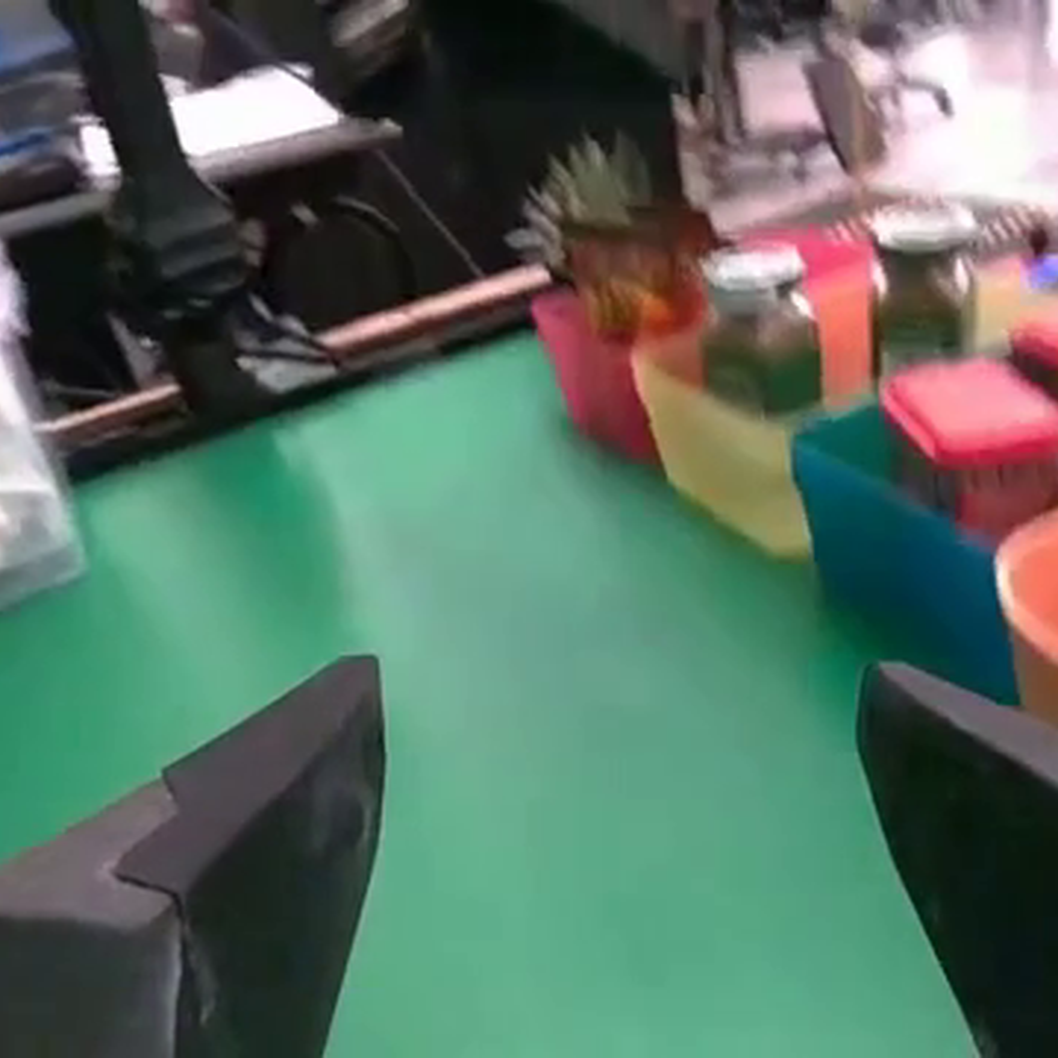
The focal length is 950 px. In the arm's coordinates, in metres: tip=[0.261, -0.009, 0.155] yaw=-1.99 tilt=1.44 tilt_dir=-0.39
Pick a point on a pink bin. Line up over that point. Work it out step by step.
Pink bin: at (589, 368)
Where the gripper would land: below the picture
Offset right in the picture ~ -0.008 m
Offset up in the picture ~ 0.426 m
Picture right, in the arm's axes = (cos(yaw), sin(yaw)) = (cos(-1.99), sin(-1.99)) = (-0.407, -0.913)
Picture up, in the arm's axes = (-sin(yaw), cos(yaw)) = (0.913, -0.407)
Move = offset right * picture right + offset up * picture up = -0.008 * (-0.407, -0.913) + 0.426 * (0.913, -0.407) = (0.392, -0.166) m
Target = tip + move = (0.261, -0.009) + (0.392, -0.166) = (0.653, -0.175) m
Distance to move = sqrt(0.392**2 + (-0.166)**2) = 0.426 m
Lined up already (within 0.02 m)? 0.426 >= 0.02, so no
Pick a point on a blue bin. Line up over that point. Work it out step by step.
Blue bin: at (880, 556)
Where the gripper would land: below the picture
Offset right in the picture ~ 0.087 m
Offset up in the picture ~ 0.214 m
Picture right, in the arm's axes = (cos(yaw), sin(yaw)) = (cos(-1.99), sin(-1.99)) = (-0.407, -0.913)
Picture up, in the arm's axes = (-sin(yaw), cos(yaw)) = (0.913, -0.407)
Move = offset right * picture right + offset up * picture up = 0.087 * (-0.407, -0.913) + 0.214 * (0.913, -0.407) = (0.160, -0.167) m
Target = tip + move = (0.261, -0.009) + (0.160, -0.167) = (0.421, -0.176) m
Distance to move = sqrt(0.160**2 + (-0.167)**2) = 0.231 m
Lined up already (within 0.02 m)? 0.231 >= 0.02, so no
